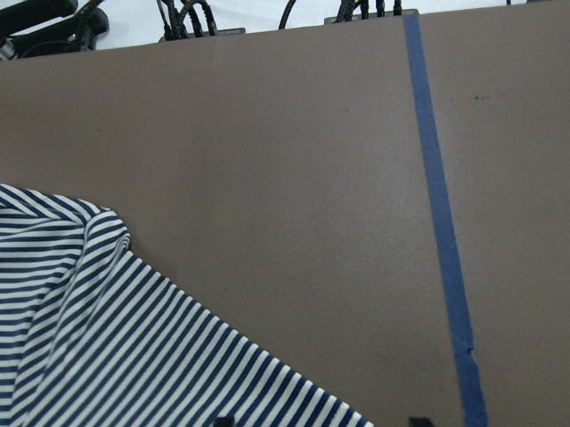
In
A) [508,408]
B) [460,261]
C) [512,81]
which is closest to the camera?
[508,408]

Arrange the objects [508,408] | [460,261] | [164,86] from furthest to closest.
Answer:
[164,86] > [460,261] > [508,408]

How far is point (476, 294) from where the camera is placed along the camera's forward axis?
203 mm

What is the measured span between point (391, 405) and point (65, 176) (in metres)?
0.237

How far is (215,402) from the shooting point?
7.74 inches

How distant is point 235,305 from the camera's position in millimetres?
217

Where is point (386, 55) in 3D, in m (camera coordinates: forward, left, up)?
(0.277, -0.068, 0.106)

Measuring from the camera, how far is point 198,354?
208mm

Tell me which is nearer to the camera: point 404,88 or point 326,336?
point 326,336

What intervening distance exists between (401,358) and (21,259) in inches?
8.70

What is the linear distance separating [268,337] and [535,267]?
0.138 metres

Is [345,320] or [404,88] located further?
[404,88]

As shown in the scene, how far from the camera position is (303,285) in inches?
8.53

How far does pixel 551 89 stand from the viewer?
0.817ft

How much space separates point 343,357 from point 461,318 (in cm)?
6.0

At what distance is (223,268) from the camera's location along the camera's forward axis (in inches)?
8.93

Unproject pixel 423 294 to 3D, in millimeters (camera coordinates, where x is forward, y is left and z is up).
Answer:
(206, -69, -42)

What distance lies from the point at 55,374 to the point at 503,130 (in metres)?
0.279

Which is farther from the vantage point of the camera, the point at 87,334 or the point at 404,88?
the point at 404,88

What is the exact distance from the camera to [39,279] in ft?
0.771

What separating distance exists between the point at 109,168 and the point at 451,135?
21.4cm

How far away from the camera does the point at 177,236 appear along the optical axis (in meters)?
0.239

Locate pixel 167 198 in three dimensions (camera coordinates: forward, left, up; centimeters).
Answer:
(25.1, 7.2, 0.8)
